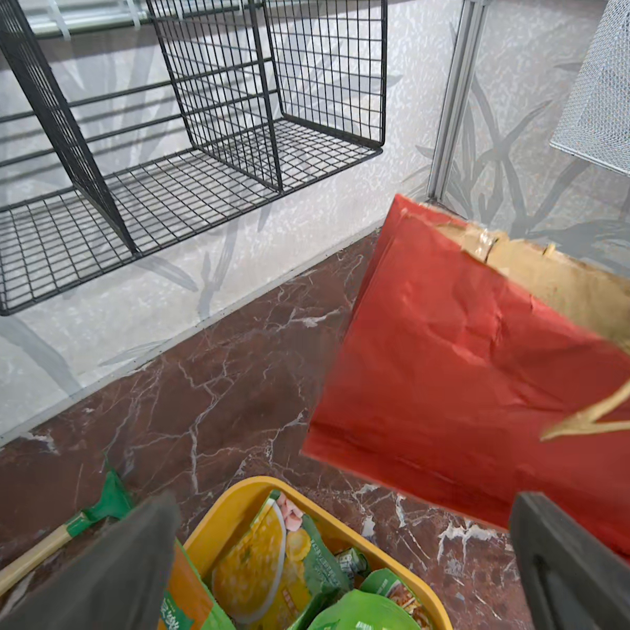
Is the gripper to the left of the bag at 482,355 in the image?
yes
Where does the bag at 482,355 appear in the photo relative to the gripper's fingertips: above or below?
above
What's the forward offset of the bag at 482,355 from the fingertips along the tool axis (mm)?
116 mm
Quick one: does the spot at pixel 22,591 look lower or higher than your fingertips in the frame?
lower
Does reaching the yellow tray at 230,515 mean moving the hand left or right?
left
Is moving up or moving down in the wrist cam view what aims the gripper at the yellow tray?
down
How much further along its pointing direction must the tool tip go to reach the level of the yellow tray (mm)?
172 mm
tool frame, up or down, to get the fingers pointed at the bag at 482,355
down
